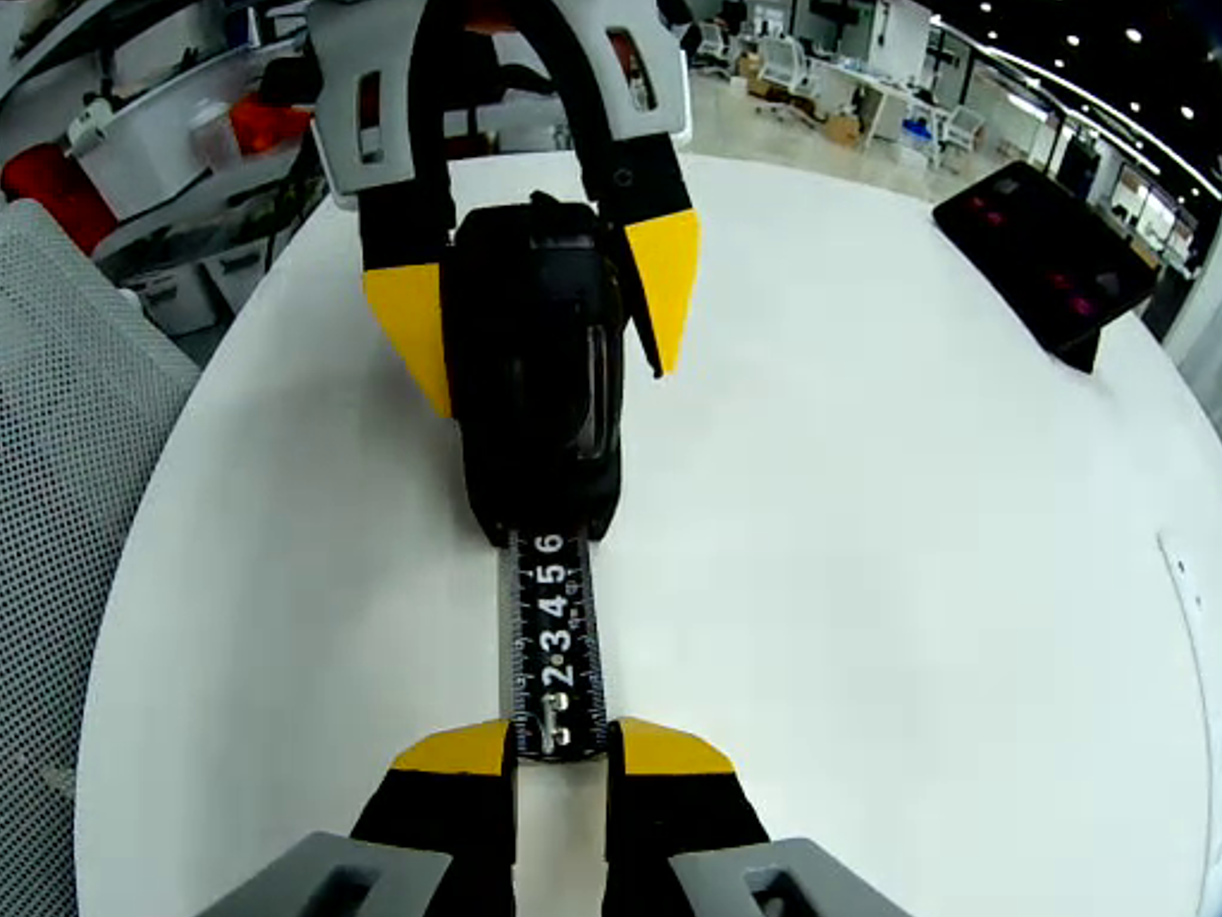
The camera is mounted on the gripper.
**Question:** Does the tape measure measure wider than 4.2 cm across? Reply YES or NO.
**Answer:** NO

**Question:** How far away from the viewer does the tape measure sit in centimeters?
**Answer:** 13.0 cm

